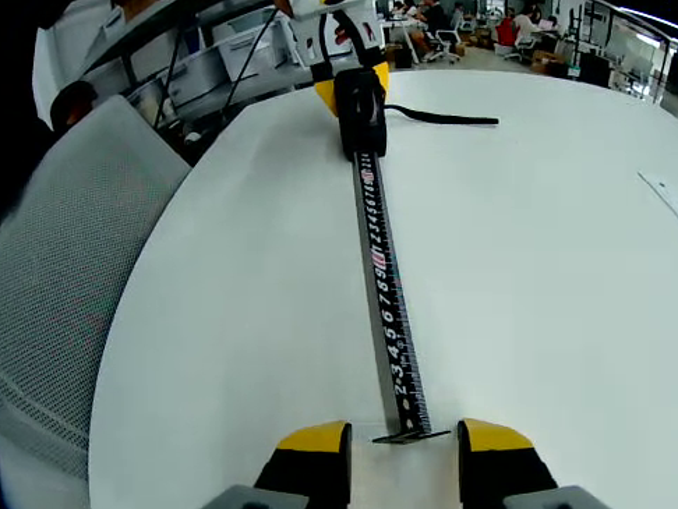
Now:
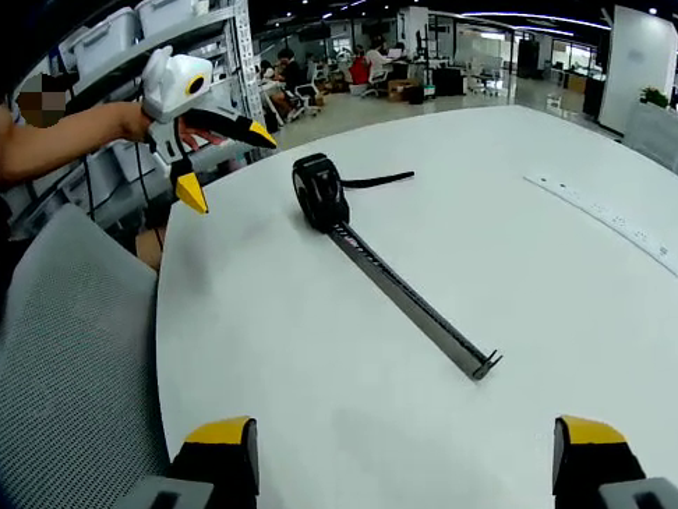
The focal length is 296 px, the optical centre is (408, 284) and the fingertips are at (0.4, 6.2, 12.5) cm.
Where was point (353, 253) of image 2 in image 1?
[360, 189]
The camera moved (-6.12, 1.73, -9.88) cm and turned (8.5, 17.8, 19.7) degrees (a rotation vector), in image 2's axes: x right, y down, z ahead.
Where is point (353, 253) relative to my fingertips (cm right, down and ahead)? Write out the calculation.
Match in image 1: (360, 189)
Lens distortion: small
With the camera's turn undone = (360, 189) rotated by (-8.5, -17.8, -19.7) degrees = (237, 267)
Shift in x = 237 - 353 = -116 px
Pixels from centre = 237 - 408 = -171 px
Depth = (focal length × move right - pixels from centre × move ahead) / shift = (296 × (-6.12) - (-171) × (-9.88)) / (-116) = (-1811.52 - 1689.48) / (-116) = -3501 / (-116) = 30.2 cm
Right of the camera = (x - centre x) × depth / focal length = (353 - 408) × 30.2 / 296 = -5.6 cm
Down from the camera = (y - centre y) × depth / focal length = (253 - 284) × 30.2 / 296 = -3.2 cm
Offset = (right, down, depth) - fingertips = (-5.6, -3.2, 30.2) - (0.4, 6.2, 12.5) = (-6.0, -9.4, 17.7) cm
Between the fingers? no
